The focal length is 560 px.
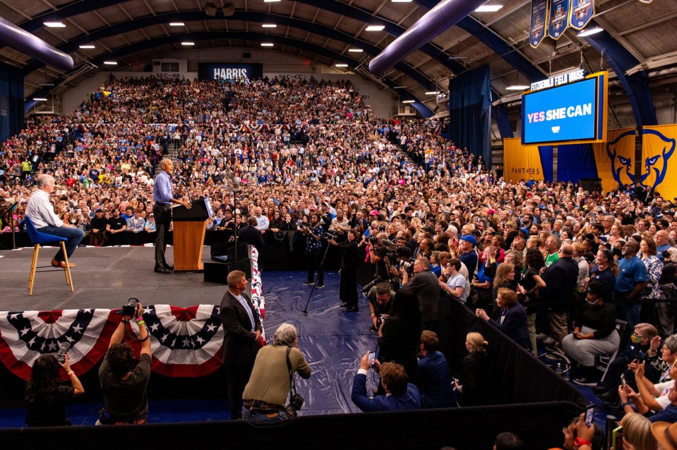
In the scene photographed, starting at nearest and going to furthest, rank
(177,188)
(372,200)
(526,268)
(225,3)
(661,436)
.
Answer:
(661,436) → (526,268) → (372,200) → (177,188) → (225,3)

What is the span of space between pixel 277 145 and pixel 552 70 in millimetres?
12047

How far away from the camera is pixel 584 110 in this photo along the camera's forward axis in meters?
16.5

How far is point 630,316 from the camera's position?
6883mm

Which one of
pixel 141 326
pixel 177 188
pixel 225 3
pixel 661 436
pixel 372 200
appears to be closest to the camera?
pixel 661 436

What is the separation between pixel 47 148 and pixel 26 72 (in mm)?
6715

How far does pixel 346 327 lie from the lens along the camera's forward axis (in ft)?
28.6

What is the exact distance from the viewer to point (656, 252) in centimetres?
712

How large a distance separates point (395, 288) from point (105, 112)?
89.9ft

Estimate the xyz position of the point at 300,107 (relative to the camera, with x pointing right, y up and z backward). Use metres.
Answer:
(-2.17, 6.79, -32.31)

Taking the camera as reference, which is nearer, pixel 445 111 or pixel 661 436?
pixel 661 436

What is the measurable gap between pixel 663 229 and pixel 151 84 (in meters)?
32.0

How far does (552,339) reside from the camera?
23.4 ft

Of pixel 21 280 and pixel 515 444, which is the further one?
pixel 21 280

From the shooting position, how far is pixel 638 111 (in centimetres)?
1758

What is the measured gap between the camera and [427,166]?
25.3 meters

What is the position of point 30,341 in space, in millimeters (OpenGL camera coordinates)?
(-3362, -1270, -6102)

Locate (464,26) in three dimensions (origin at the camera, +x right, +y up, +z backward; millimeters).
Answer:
(4756, 7514, -21203)

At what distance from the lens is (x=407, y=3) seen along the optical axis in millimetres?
21500

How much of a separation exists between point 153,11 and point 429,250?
2506cm

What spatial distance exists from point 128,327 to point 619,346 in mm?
5453

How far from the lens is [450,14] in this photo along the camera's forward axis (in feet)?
49.8

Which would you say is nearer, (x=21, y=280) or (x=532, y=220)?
(x=21, y=280)
